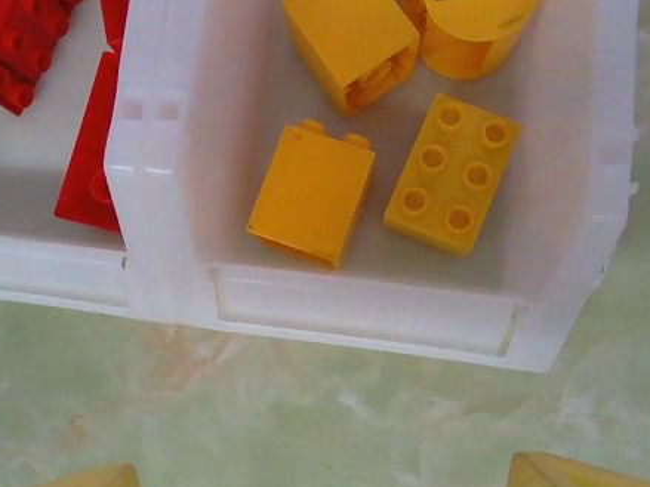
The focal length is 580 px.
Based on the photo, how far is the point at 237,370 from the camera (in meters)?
0.217

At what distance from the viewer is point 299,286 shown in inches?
6.86

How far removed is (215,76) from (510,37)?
10.2cm

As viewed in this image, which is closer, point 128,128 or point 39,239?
point 128,128

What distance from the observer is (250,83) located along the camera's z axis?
0.210 m

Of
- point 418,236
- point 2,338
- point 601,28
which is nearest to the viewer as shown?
point 601,28

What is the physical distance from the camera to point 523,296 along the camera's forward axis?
0.567ft

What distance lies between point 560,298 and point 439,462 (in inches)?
3.28

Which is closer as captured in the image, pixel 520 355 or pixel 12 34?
pixel 520 355

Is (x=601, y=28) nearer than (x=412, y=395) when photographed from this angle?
Yes

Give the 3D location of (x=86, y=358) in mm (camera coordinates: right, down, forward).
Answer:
(-94, 45, 223)

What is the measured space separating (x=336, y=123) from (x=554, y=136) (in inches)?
3.38

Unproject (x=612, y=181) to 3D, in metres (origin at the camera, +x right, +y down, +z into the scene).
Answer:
(0.069, -0.015, 0.139)

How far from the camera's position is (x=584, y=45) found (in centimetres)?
15.2

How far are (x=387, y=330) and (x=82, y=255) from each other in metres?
0.100

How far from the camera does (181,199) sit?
154 mm

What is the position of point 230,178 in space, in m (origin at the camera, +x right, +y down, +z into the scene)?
(-0.032, -0.022, 0.197)

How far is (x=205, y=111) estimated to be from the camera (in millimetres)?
162

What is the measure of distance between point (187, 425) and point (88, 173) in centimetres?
10.1

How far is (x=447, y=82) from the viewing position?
22.4 centimetres

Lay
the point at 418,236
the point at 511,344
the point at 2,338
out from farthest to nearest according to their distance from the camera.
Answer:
the point at 2,338, the point at 418,236, the point at 511,344

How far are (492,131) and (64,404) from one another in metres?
0.191

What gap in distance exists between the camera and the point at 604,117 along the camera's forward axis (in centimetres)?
14.2
